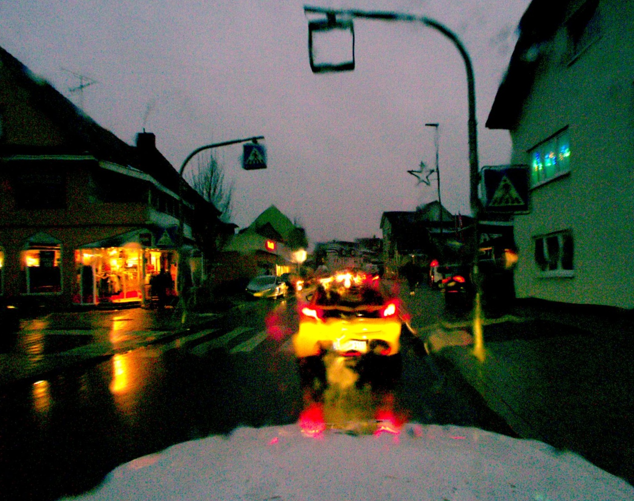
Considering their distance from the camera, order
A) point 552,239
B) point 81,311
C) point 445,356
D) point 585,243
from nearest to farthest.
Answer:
point 445,356, point 585,243, point 552,239, point 81,311

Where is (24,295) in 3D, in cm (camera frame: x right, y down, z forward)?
(-1292, 204, 1900)

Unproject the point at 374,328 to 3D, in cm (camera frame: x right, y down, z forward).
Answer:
(90, 119, 608)

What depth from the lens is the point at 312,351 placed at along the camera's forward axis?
6.07m

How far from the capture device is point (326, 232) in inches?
244

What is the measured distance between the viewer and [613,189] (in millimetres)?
8721

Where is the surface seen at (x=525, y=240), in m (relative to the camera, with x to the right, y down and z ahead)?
(6.93, -0.31, 12.81)

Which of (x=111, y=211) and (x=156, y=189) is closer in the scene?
(x=111, y=211)

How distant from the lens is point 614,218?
8.64 metres

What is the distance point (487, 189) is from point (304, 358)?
13.5ft

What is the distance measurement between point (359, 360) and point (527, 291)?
9.29m

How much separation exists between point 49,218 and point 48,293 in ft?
11.3

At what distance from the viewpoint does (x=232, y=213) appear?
1792 cm

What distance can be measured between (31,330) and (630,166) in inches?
633

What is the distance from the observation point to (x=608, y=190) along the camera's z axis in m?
8.84

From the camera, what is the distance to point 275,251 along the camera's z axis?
1671 inches

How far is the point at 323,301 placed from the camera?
6175 mm

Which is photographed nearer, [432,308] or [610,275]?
[610,275]

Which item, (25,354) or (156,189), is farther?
(156,189)

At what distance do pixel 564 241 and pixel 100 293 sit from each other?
1908 cm

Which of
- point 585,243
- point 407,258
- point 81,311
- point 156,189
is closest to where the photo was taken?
point 585,243

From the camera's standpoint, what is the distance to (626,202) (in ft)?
27.3

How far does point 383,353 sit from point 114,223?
1782 cm
